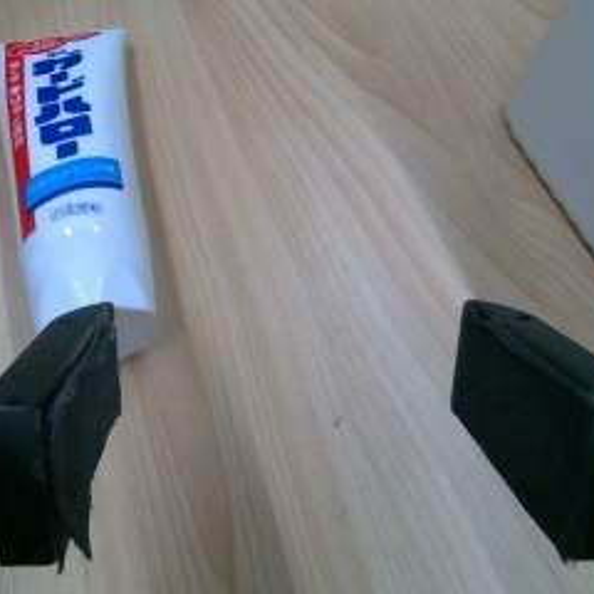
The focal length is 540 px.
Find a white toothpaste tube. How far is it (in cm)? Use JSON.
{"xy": [58, 75], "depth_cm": 20.5}
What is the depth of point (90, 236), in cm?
16.9
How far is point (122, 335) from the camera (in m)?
0.17
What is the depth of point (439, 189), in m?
0.22
